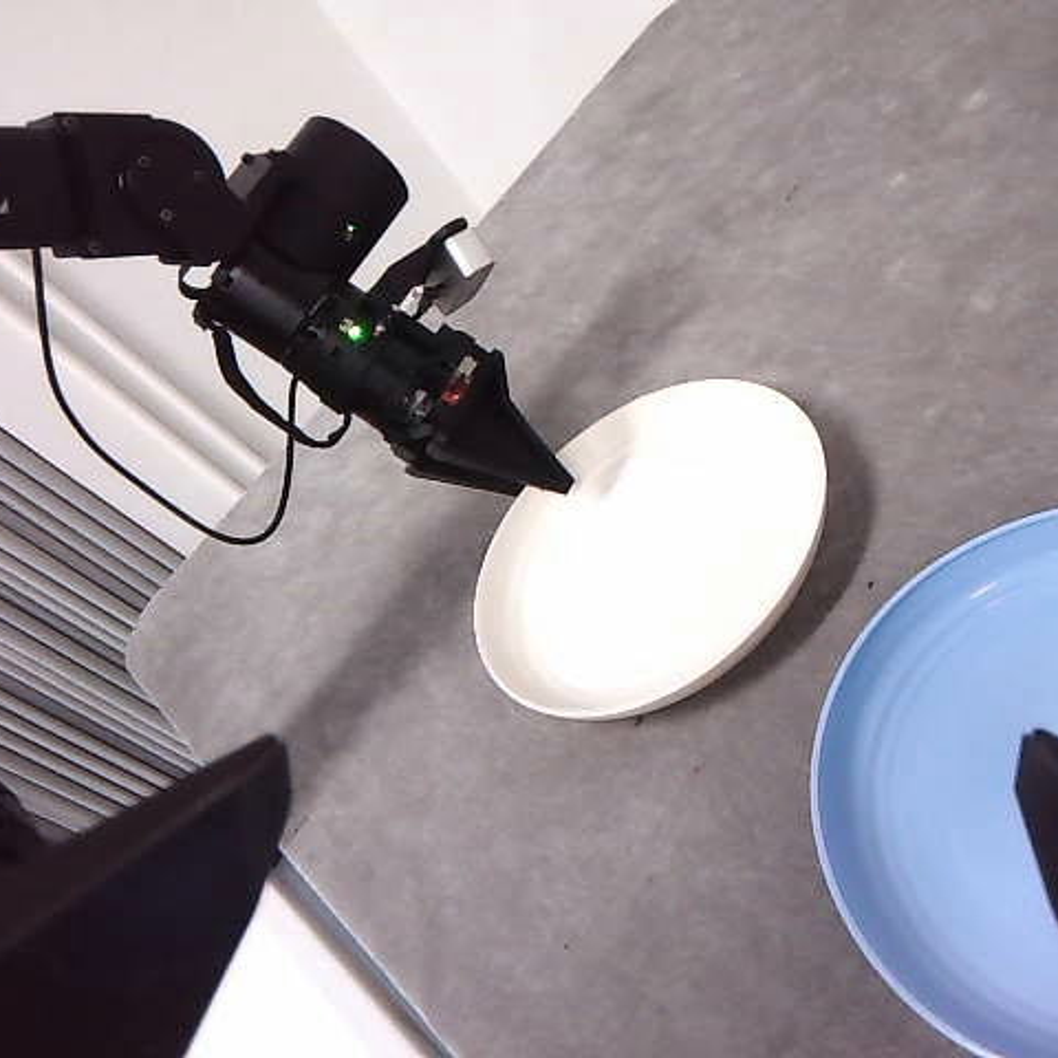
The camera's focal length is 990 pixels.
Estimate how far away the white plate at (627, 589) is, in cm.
47.3
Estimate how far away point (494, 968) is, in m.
0.417
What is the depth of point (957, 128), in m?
0.597
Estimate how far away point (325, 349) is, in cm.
45.6
